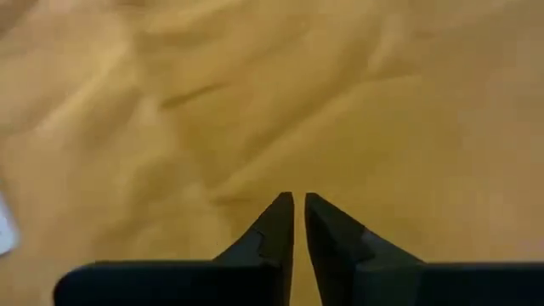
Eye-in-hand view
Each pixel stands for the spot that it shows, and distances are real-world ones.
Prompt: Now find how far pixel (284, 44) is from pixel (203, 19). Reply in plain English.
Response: Pixel (203, 19) and pixel (284, 44) are 41 mm apart.

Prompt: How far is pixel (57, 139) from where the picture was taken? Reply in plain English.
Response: Seen from the camera, pixel (57, 139) lies at a depth of 126 mm.

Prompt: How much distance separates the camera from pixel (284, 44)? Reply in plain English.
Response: Pixel (284, 44) sits 134 mm from the camera.

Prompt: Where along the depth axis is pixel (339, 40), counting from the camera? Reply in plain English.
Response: The depth of pixel (339, 40) is 135 mm.

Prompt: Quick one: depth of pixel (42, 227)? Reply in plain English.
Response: As far as I can tell, pixel (42, 227) is 123 mm from the camera.

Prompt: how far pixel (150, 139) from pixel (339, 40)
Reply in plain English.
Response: Going straight from pixel (150, 139) to pixel (339, 40) covers 103 mm.

